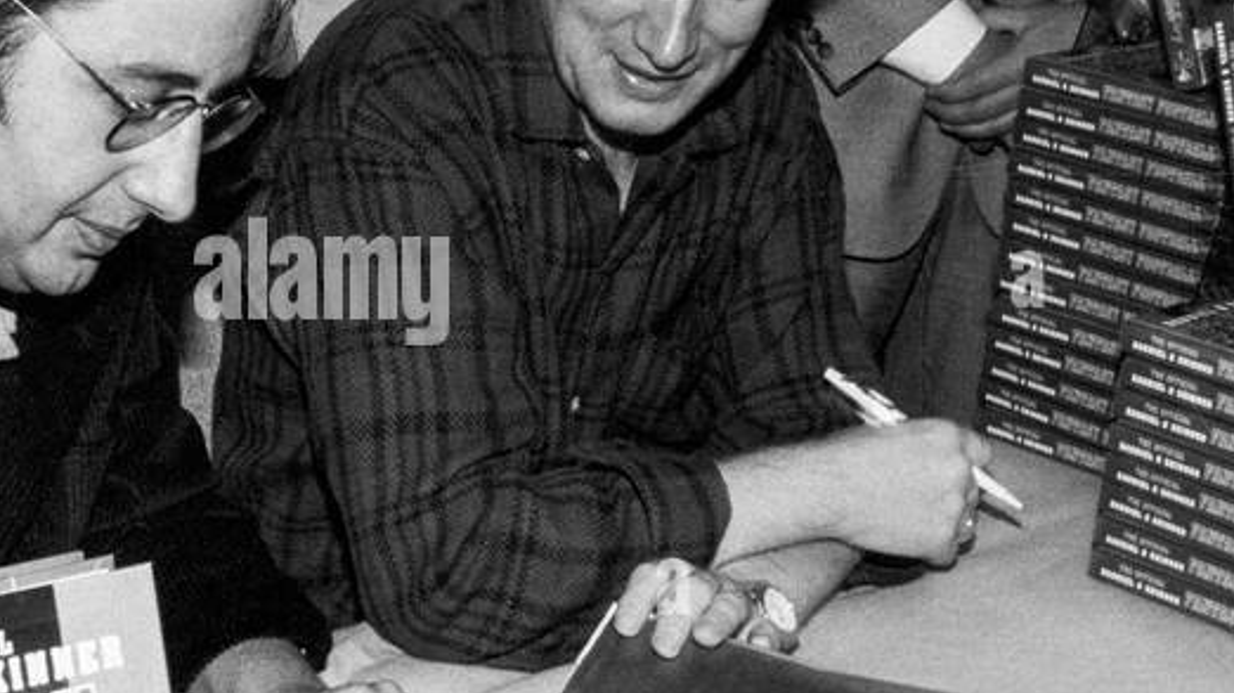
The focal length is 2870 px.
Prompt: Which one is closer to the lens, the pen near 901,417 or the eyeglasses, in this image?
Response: Pretty sure it's the eyeglasses.

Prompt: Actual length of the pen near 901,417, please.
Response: Roughly 0.5 ft at its longest.

